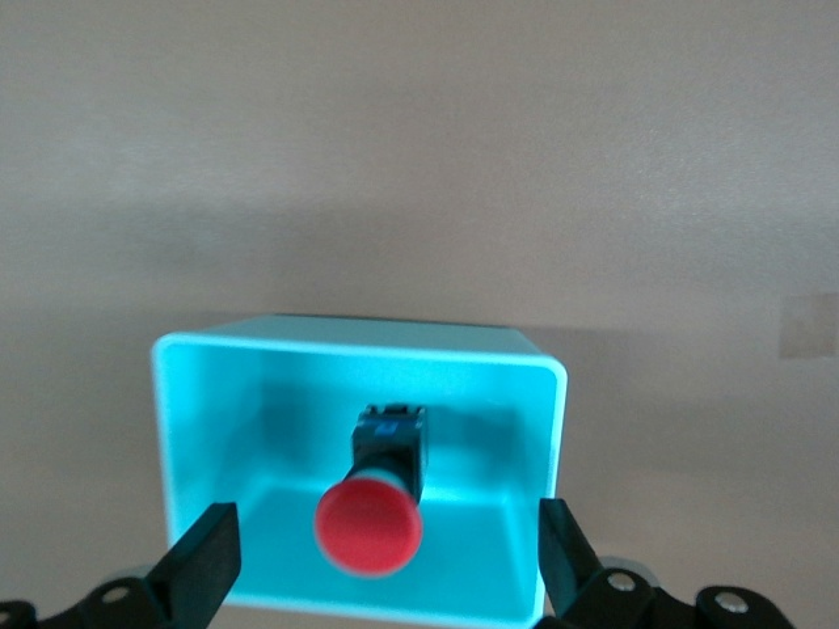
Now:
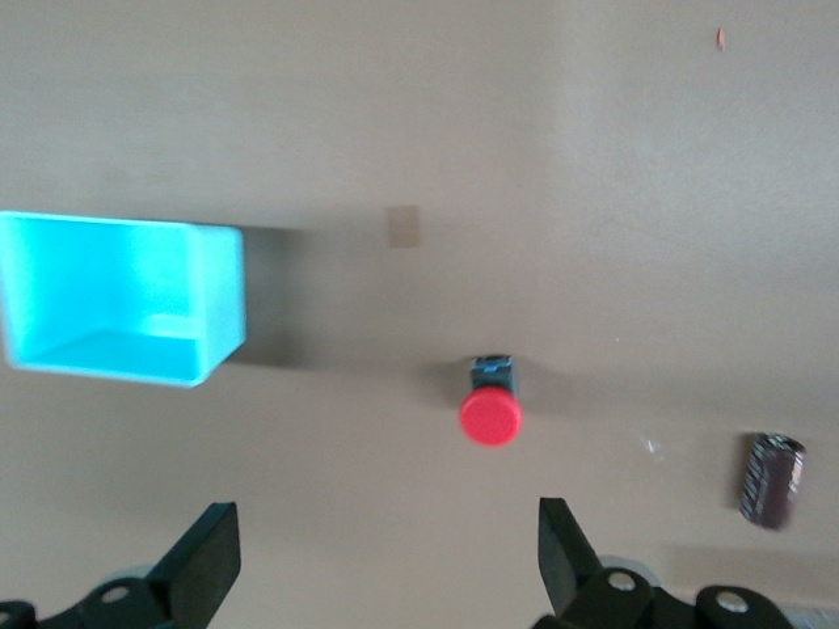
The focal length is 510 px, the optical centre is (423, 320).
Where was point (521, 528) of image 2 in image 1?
out of view
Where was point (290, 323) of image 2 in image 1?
[594, 473]
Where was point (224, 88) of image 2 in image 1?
[525, 106]
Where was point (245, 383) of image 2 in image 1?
hidden
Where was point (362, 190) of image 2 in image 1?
[747, 271]
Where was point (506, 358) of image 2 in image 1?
out of view
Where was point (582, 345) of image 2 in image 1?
out of view
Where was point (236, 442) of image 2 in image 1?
out of view
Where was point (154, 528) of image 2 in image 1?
out of view
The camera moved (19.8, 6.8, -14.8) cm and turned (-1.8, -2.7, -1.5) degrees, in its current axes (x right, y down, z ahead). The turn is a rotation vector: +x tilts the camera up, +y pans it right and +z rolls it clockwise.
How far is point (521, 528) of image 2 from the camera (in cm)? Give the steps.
Same point in image 1: out of view, so can't triangulate
Depth ≈ 41.1 cm
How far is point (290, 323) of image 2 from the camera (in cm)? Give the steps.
Same point in image 1: (594, 473)
Lens distortion: small
Without the rotation = (594, 473) rotated by (1.8, 2.7, 1.5) degrees = (616, 463)
Shift in x = 616 − 290 = 326 px
Pixels from centre = 616 − 423 = 193 px
Depth = (focal length × move right − pixels from centre × move ahead) / shift = (510 × 19.8 − 193 × (-14.8)) / 326 = (10098 − (-2856.4)) / 326 = 12954.4 / 326 = 39.7 cm
